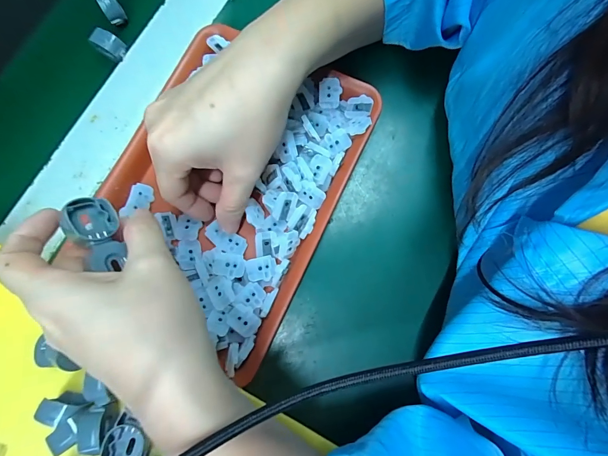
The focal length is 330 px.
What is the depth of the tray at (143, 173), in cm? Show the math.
Edges: (370, 83), (230, 377)
Physical size ≈ 24.5 cm
Size in pixels = √((370 − 230)² + (377 − 83)²) = 326 px
Distance from the camera = focal length × physical size / size in pixels = 330 × 24.5 / 326 = 24.8 cm
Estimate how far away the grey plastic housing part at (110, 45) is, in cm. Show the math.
Edges: (91, 33), (125, 55)
Physical size ≈ 3.4 cm
Size in pixels = √((125 − 91)² + (55 − 33)²) = 40 px
Distance from the camera = focal length × physical size / size in pixels = 330 × 3.4 / 40 = 28.1 cm
